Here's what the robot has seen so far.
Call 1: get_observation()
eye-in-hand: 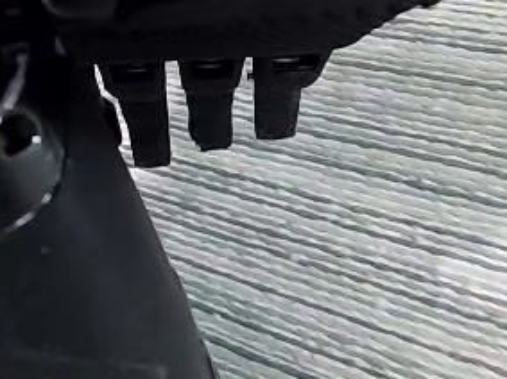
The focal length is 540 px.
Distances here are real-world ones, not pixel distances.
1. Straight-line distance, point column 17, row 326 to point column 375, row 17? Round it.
approx 2 inches
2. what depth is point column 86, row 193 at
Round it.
It's roughly 3 inches from the lens.
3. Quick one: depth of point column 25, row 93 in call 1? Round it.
The depth is 2 inches.
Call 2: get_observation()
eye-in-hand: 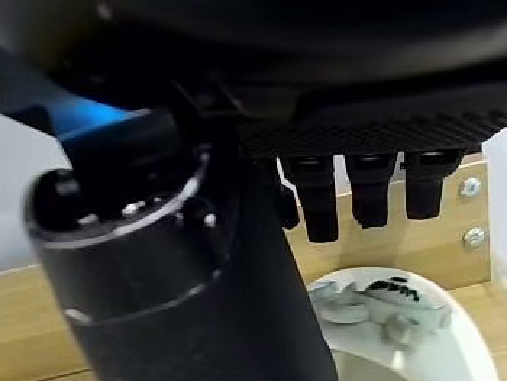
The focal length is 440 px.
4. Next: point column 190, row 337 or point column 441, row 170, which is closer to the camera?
That's point column 190, row 337.
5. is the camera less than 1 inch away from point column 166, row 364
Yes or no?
No.
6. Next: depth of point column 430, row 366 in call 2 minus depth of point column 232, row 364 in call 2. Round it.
by 3 inches
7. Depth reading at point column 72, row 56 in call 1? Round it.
3 inches from the camera.
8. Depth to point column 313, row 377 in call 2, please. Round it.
Its depth is about 3 inches.
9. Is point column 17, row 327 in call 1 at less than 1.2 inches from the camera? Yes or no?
No.
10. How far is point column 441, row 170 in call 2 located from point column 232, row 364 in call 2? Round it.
Around 3 inches.
